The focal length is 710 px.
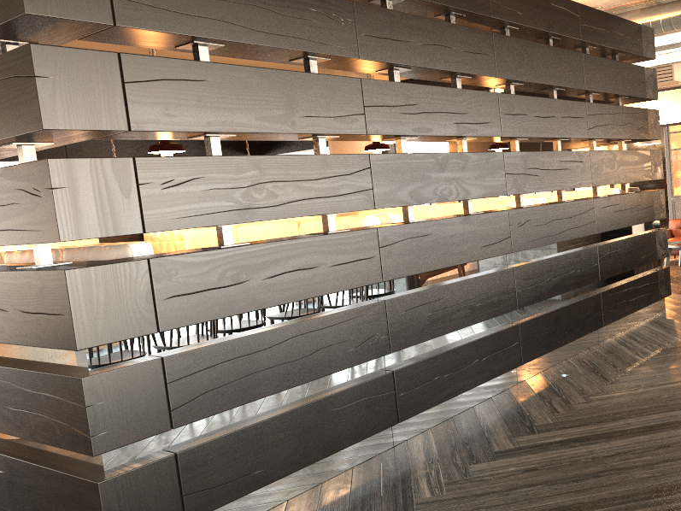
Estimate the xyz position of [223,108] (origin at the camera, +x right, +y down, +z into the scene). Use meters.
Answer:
(-0.47, -0.62, 3.24)

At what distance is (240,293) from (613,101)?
4.47 metres

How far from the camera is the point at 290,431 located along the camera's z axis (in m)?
3.43

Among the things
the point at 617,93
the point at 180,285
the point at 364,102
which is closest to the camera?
the point at 180,285

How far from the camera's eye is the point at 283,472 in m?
3.39

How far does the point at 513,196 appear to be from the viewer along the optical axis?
23.7ft

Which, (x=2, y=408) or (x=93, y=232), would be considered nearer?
(x=93, y=232)

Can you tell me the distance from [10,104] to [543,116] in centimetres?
327

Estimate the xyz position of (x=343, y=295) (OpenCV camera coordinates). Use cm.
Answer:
(2, 20, 372)

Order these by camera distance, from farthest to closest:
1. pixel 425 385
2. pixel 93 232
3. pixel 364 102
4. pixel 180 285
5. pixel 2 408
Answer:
pixel 425 385 → pixel 364 102 → pixel 2 408 → pixel 180 285 → pixel 93 232

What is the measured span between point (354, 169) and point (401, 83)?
0.62m

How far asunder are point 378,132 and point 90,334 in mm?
1709

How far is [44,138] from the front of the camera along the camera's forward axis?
9.98ft

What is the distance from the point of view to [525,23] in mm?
4808

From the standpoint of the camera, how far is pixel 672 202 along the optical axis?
38.6 ft

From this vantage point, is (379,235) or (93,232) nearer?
(93,232)

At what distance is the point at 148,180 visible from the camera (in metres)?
3.02

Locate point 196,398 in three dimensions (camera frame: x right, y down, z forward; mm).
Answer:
(-549, 578, 3129)

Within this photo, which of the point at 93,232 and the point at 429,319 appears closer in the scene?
the point at 93,232

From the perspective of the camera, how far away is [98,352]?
294 cm

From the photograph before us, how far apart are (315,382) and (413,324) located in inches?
26.9

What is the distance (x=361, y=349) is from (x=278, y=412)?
1.76 feet

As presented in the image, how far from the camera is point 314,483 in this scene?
358 centimetres
